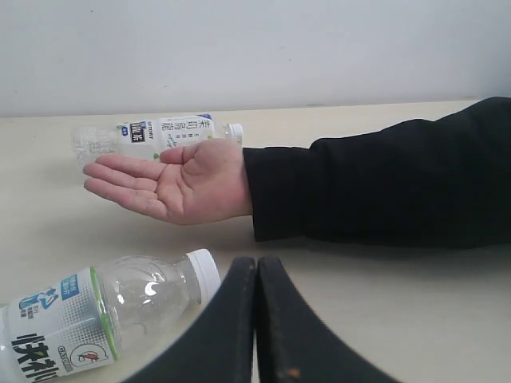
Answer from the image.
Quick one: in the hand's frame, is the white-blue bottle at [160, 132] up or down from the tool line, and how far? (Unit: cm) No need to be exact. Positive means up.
-5
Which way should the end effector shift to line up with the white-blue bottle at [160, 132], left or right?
left
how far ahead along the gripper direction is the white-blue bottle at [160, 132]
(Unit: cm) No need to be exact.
38
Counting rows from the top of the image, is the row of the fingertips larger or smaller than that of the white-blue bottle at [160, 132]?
larger
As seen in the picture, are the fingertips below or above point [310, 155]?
below
